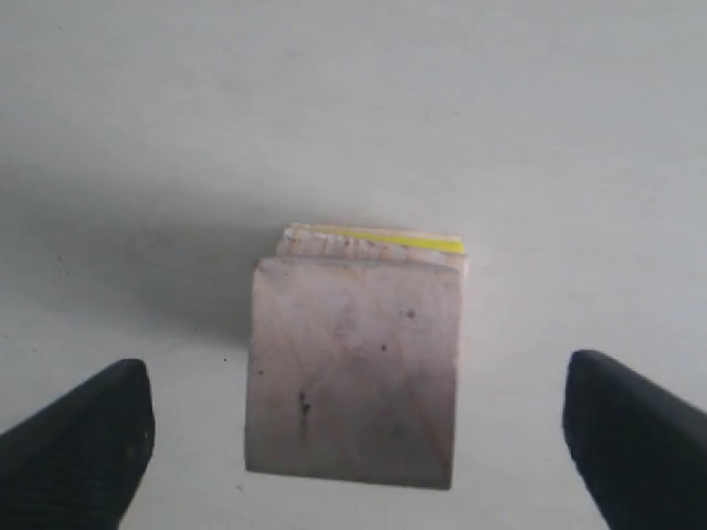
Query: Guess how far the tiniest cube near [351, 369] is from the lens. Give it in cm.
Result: 10.2 cm
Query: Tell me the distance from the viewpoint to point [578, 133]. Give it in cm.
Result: 32.4 cm
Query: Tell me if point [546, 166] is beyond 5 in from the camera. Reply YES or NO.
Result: YES
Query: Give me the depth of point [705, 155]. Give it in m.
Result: 0.318 m
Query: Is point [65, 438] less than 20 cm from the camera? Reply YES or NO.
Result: YES
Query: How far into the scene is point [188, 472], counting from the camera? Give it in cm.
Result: 34.1 cm
